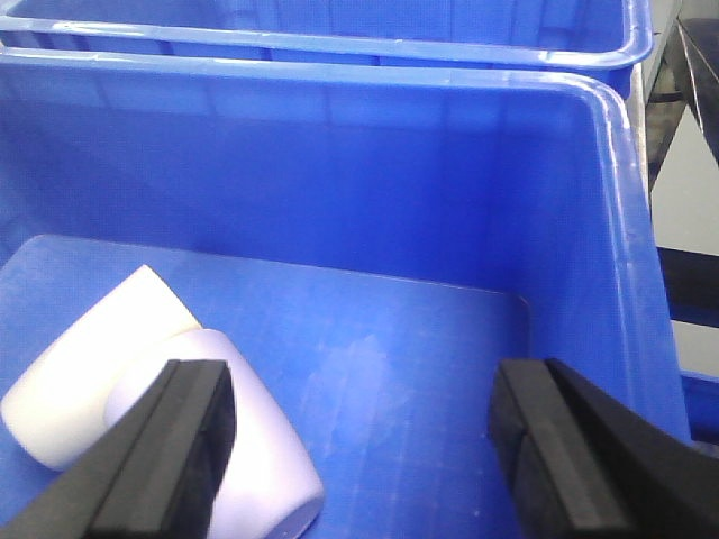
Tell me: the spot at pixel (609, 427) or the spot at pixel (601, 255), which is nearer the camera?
the spot at pixel (609, 427)
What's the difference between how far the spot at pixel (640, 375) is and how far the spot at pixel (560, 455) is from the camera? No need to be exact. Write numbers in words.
three inches
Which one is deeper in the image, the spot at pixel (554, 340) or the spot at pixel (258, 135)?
the spot at pixel (258, 135)
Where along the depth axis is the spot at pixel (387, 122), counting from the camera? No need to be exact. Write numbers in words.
twelve inches
